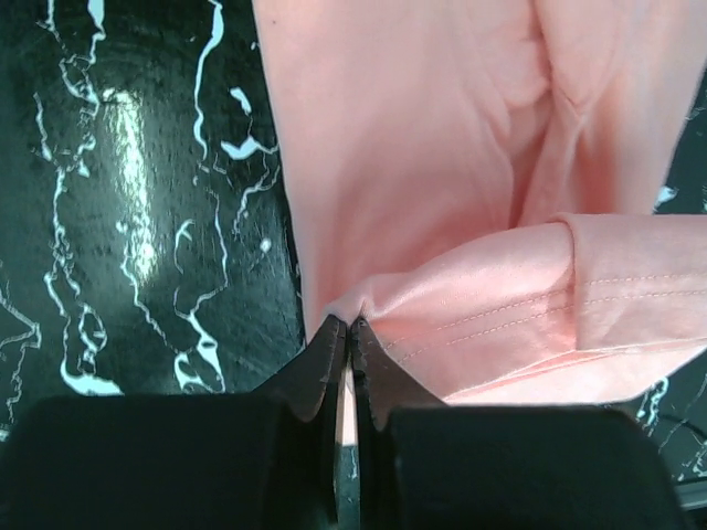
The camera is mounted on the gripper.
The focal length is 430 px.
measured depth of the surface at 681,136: 9 inches
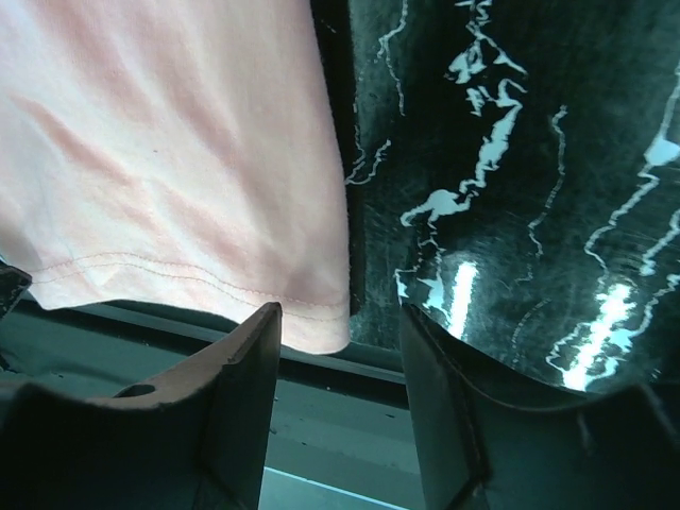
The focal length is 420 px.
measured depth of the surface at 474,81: 4 inches
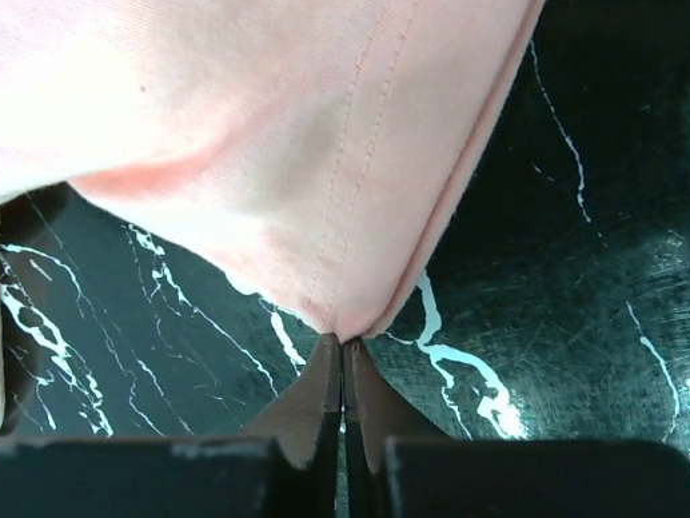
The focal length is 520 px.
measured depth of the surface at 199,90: 5 inches
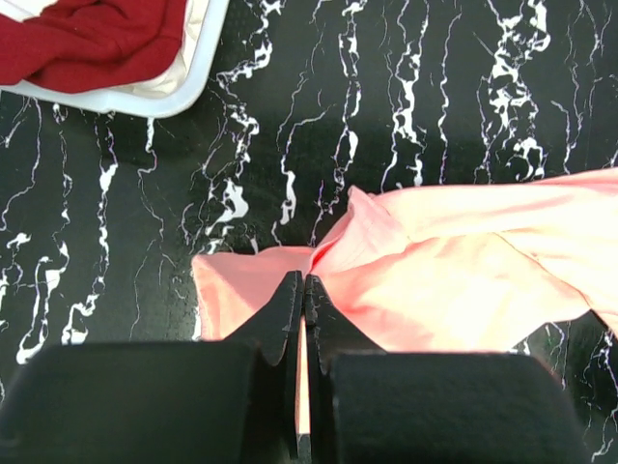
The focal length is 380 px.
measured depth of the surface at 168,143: 14 inches
